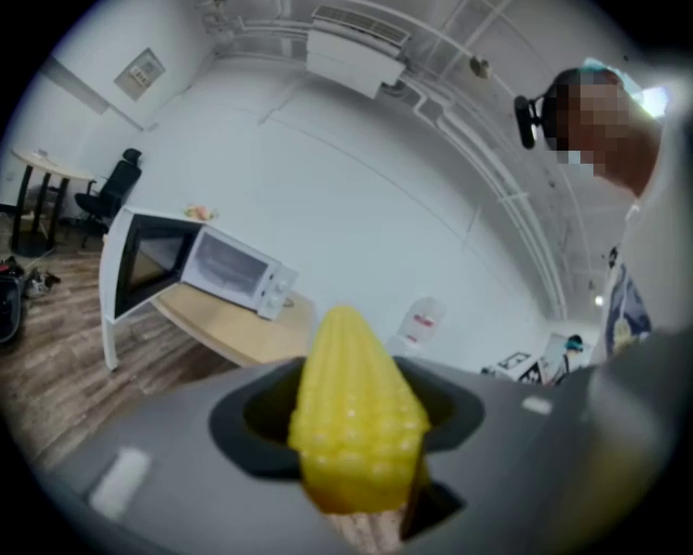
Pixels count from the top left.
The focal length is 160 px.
microwave pixel: [233, 270]
the surface at [458, 349]–the surface at [242, 272] distance: 2.45 m.
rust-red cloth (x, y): Not visible.
